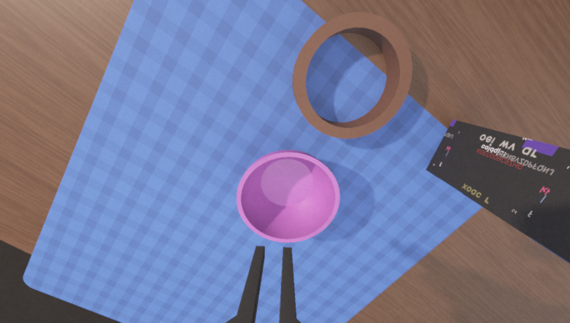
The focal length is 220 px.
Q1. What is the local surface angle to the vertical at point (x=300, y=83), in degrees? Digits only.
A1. 90

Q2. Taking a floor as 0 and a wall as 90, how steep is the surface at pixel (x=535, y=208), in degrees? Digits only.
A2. 90

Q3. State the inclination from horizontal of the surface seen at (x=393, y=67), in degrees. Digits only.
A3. 90

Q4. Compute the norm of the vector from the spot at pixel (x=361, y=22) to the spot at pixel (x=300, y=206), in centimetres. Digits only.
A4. 17.2

